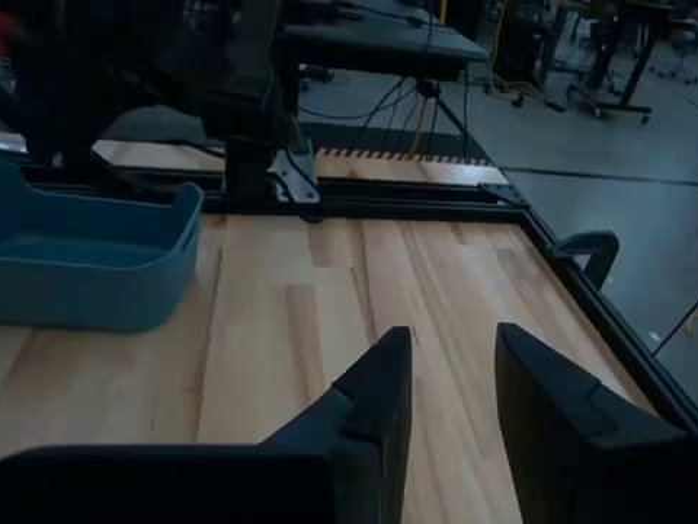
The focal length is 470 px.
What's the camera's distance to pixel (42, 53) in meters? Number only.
0.31

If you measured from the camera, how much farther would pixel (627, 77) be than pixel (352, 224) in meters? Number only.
3.72

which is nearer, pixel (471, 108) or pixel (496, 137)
pixel (496, 137)

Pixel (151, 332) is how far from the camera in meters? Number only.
0.42

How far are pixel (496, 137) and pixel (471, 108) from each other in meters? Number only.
0.64

